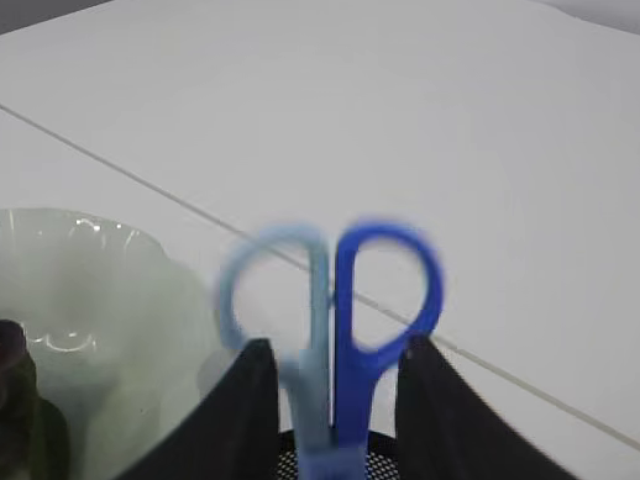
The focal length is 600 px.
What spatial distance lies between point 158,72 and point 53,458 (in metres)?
0.418

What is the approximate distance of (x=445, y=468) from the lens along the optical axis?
0.262 ft

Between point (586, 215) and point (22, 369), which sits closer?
point (22, 369)

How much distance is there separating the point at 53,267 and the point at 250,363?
26.1 centimetres

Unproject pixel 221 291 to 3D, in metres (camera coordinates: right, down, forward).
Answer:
(-0.054, 0.029, 0.338)

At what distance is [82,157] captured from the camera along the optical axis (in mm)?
471

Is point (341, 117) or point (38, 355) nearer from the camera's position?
point (38, 355)

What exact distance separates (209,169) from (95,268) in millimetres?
156

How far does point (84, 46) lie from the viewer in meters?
0.637

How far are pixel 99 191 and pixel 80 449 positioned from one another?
0.677 feet

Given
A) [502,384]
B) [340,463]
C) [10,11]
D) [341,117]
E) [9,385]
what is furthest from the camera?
[10,11]

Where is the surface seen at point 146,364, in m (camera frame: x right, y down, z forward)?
(-0.085, 0.061, 0.305)

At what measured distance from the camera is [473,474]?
0.239 feet

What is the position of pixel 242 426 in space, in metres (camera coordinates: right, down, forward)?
(-0.011, 0.026, 0.085)

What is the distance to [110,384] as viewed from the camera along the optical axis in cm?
30.9

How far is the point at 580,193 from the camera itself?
0.447 m

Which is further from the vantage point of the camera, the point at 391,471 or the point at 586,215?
the point at 586,215

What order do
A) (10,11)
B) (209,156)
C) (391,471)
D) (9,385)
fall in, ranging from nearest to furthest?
1. (391,471)
2. (9,385)
3. (209,156)
4. (10,11)

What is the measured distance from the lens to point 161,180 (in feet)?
1.475

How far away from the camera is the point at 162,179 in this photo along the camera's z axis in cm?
45.1

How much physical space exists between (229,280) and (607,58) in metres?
0.504

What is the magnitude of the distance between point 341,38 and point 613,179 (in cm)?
33.8

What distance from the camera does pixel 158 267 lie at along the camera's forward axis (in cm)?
31.2
